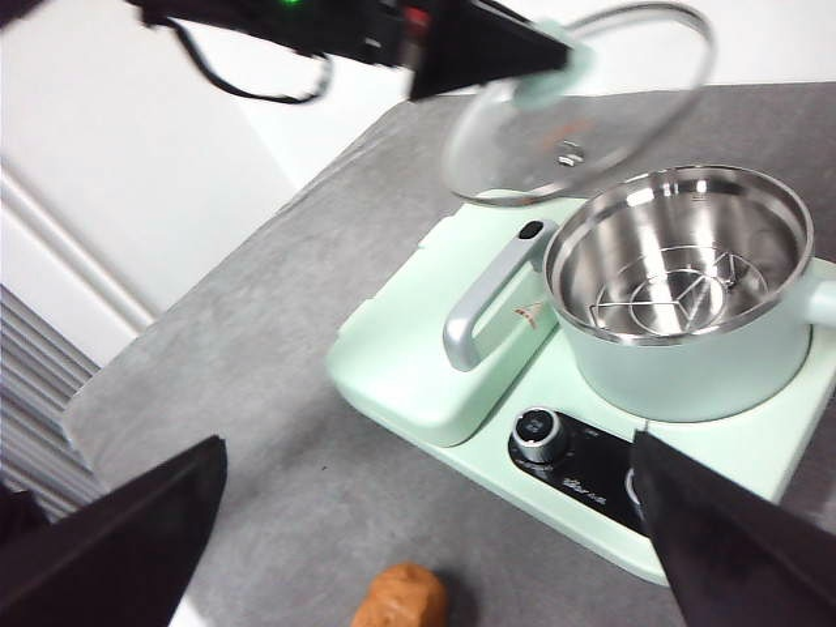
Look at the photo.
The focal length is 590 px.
1. The potato near (399, 600) relative to the end effector axis, up/down, as seen from the wrist camera?
A: down: 24 cm
B: up: 24 cm
A
2. In the direction the gripper is pointing, how far off is the potato near (399, 600)?
A: 18 cm
B: 29 cm
C: 7 cm
D: 11 cm
A
3. In the left-right direction, how far is the potato near (399, 600) from the fingers, in centimetres? Round it.
Left: 2 cm.
